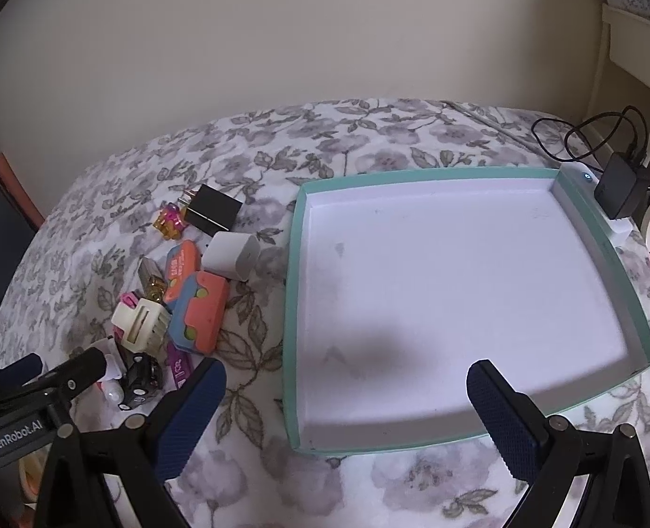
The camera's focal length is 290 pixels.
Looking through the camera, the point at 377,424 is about 0.163m away.
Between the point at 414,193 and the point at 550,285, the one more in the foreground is the point at 550,285.
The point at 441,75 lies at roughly 0.391m from the camera.
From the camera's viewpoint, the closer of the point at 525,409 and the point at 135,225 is the point at 525,409.
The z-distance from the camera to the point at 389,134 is 0.355m.
